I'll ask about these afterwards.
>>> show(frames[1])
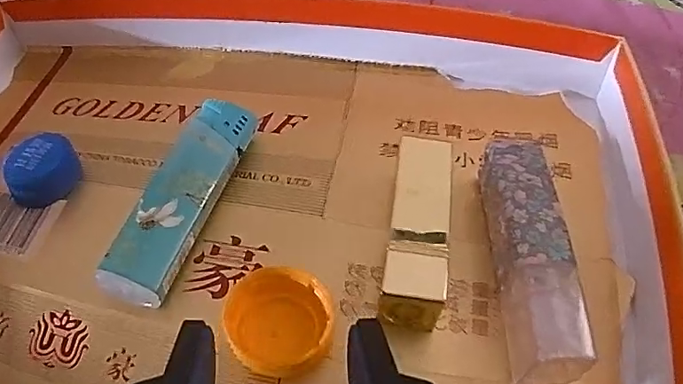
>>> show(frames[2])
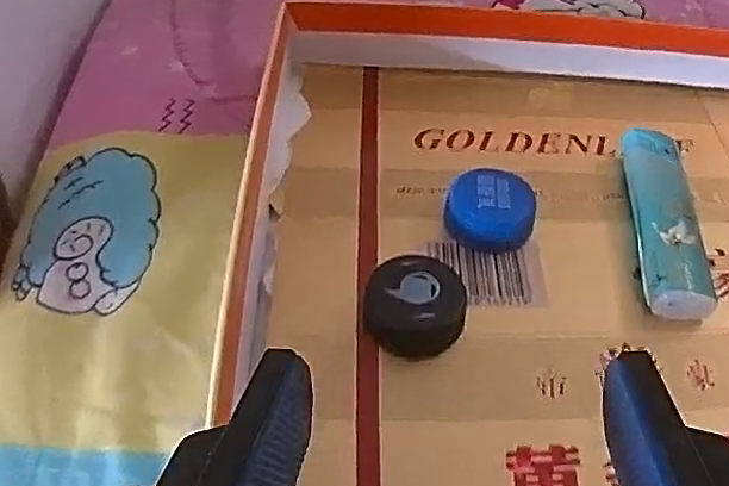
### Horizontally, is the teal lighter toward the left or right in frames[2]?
right

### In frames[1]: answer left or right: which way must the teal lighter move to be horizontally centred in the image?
right

